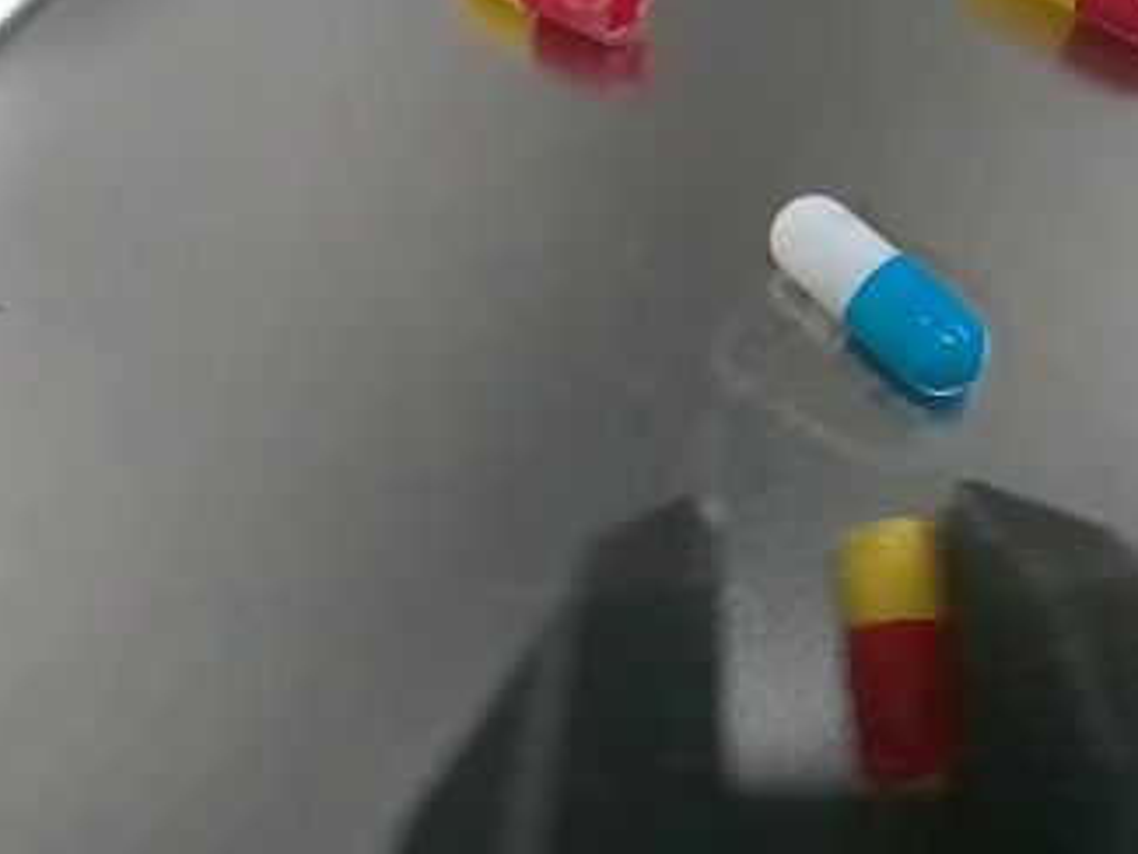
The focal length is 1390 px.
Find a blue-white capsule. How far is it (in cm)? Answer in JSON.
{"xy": [901, 313], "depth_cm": 10.8}
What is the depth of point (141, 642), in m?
0.104
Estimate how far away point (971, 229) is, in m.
0.116
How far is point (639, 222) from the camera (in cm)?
11.8
